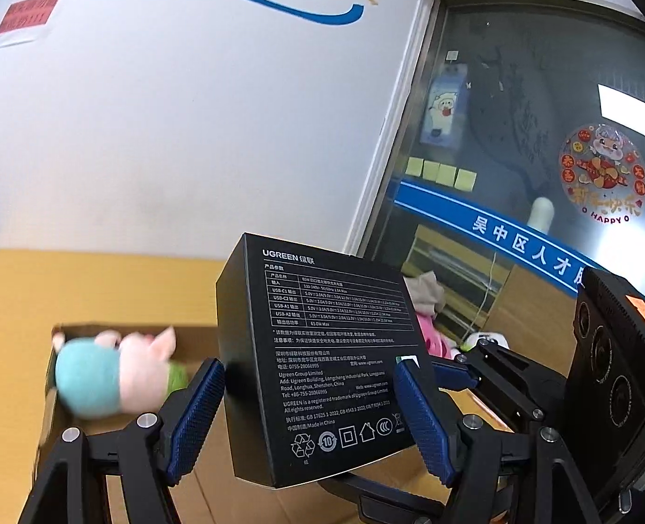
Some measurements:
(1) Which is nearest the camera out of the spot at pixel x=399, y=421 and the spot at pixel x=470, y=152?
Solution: spot at pixel x=399, y=421
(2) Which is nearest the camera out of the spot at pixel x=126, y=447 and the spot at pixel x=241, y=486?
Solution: spot at pixel x=126, y=447
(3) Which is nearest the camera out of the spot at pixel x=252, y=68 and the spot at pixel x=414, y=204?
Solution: spot at pixel x=252, y=68
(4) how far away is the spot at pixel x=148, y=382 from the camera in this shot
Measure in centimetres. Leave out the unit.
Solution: 28.2
